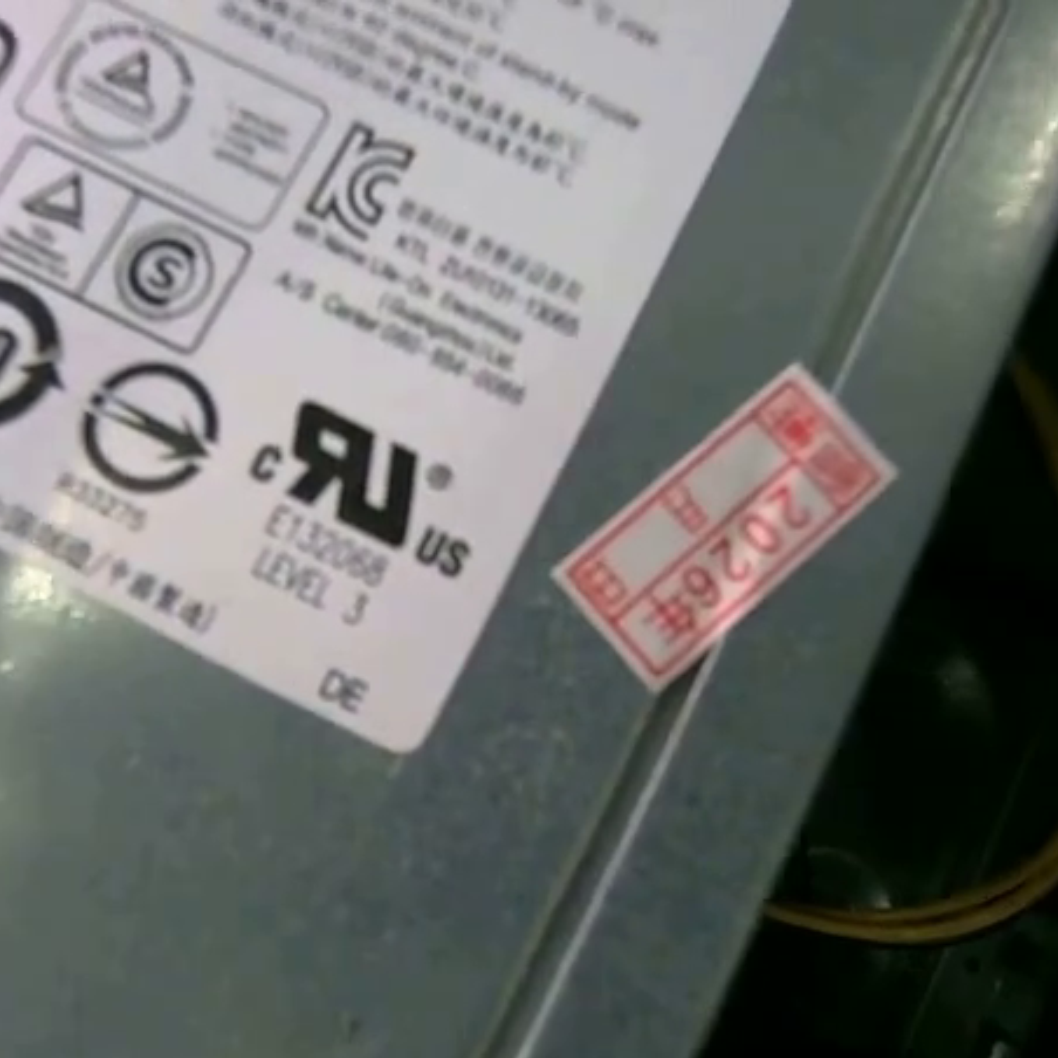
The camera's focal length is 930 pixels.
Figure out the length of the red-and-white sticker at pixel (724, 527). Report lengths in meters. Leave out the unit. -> 0.015
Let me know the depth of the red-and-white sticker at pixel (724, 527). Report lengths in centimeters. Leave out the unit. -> 4.1
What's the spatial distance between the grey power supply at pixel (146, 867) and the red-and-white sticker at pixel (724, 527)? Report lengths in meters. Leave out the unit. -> 0.029
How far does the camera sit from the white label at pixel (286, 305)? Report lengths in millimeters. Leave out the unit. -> 42
